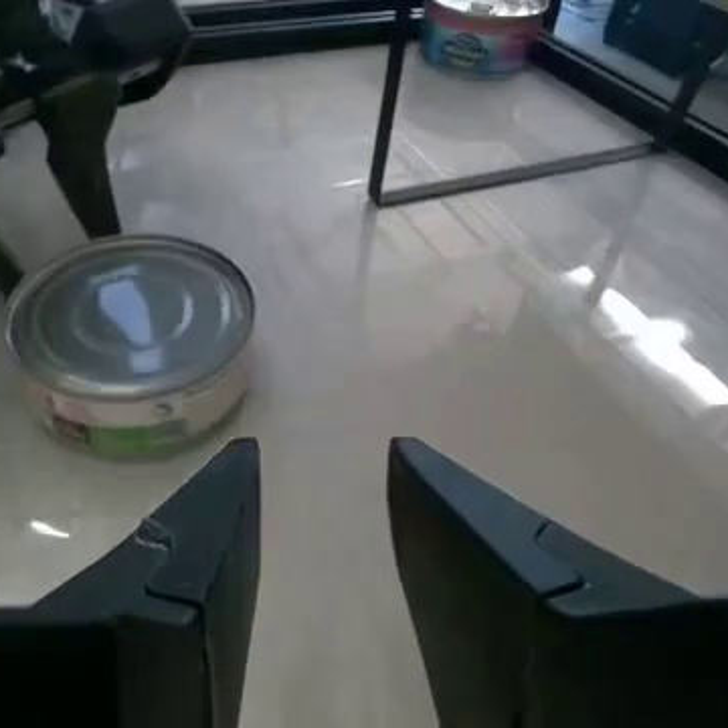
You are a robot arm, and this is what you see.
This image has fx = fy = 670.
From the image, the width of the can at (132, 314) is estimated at 0.079 metres.
